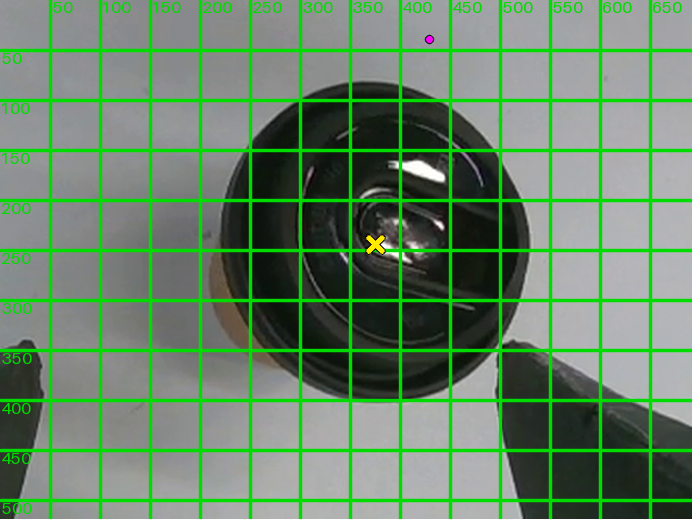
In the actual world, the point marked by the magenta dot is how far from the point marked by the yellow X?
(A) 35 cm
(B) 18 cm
(B)
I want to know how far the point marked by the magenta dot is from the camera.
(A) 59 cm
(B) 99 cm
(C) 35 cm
(C)
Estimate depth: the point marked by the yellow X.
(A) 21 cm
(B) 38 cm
(A)
